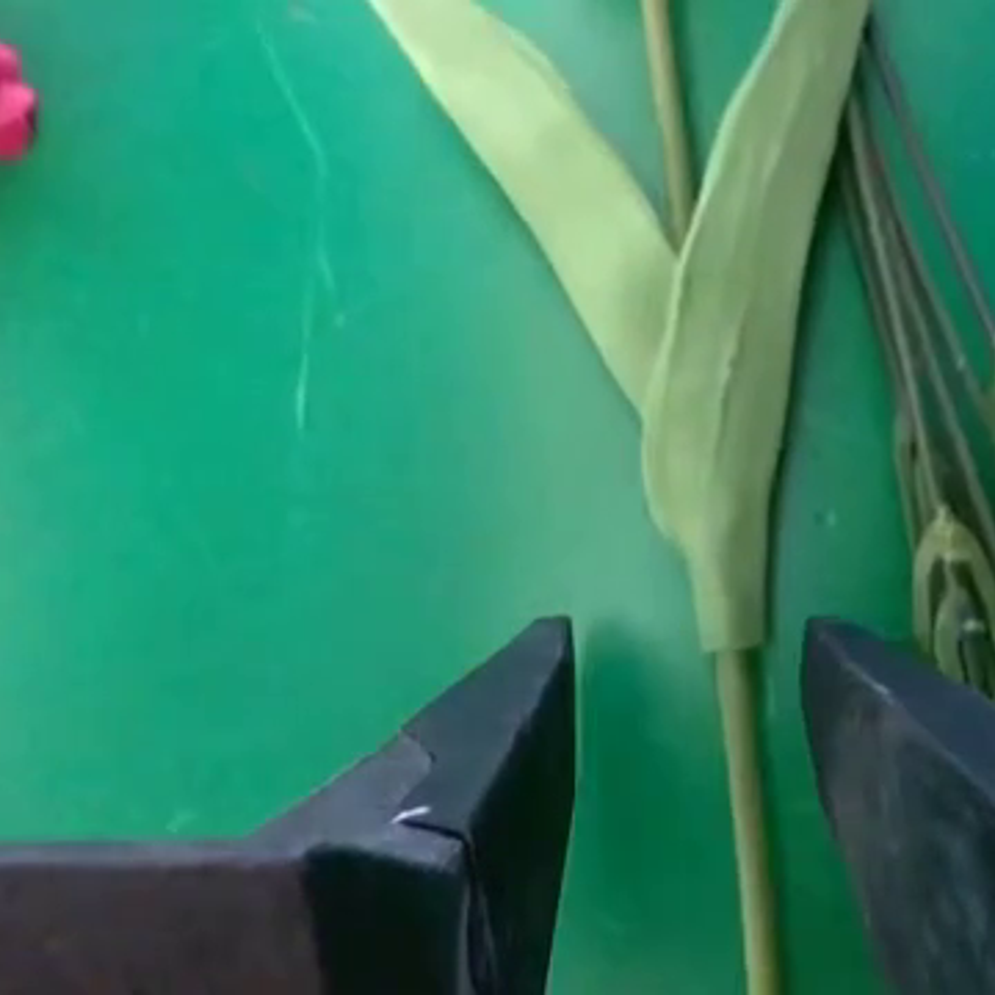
How far is the leafy stem located at 733,415 from me, looking through this camera?
Options: 7.2 cm | 11.2 cm
11.2 cm
If the end effector should aim straight at the leafy stem located at 733,415, what in-plane move is needed?
Options: right 0.6 cm; up 2.8 cm | right 0.6 cm; down 2.8 cm
right 0.6 cm; up 2.8 cm
